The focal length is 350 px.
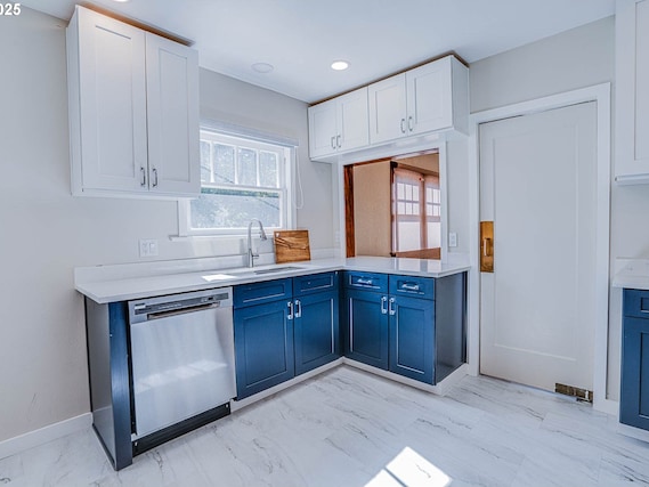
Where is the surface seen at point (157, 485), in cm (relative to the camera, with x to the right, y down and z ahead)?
(-81, 118, 173)

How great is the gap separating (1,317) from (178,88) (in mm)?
1717

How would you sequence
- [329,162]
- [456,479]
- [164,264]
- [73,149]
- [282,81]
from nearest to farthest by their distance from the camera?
[456,479], [73,149], [164,264], [282,81], [329,162]

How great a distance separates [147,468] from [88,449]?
0.46m

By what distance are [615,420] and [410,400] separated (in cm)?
126

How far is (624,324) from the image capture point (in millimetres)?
1899

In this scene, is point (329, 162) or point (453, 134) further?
point (329, 162)

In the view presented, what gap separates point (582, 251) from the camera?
2403 mm

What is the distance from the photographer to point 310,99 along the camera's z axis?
3.54m

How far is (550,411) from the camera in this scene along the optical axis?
2.30 m

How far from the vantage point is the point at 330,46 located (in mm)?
2529

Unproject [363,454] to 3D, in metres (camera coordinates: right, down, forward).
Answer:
(0.21, 1.16, 1.92)

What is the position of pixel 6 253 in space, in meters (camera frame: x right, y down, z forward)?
(-1.80, 0.06, 2.03)

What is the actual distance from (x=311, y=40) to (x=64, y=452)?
9.76 ft

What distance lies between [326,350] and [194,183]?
1700mm

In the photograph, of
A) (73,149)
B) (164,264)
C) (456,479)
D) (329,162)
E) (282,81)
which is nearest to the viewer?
(456,479)

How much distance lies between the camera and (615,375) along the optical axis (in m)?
2.25

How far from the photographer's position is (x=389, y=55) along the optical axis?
266 cm

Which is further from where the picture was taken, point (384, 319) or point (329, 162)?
point (329, 162)

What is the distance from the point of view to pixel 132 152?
2.20m

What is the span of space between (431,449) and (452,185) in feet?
6.59

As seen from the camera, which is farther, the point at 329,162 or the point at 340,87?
the point at 329,162

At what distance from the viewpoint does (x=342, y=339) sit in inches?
123
